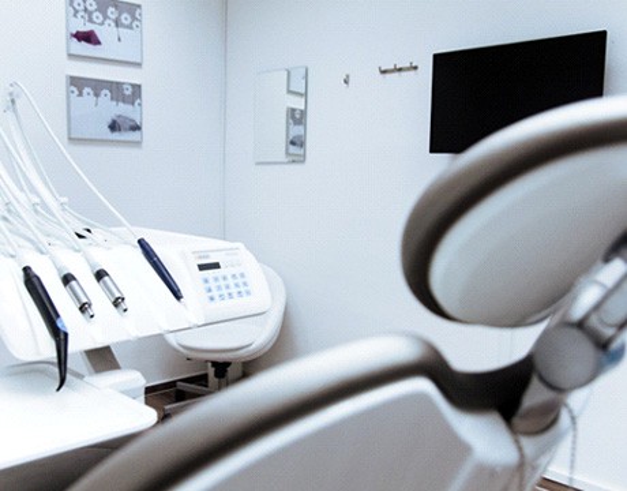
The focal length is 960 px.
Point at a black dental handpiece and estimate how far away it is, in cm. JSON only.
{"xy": [49, 319], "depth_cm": 165.2}
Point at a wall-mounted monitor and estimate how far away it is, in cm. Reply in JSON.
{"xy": [510, 85], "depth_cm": 270.5}
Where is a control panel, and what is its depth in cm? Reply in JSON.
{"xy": [228, 283], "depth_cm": 192.0}
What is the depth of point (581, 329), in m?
1.088
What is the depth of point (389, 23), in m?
3.125
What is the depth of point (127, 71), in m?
3.430
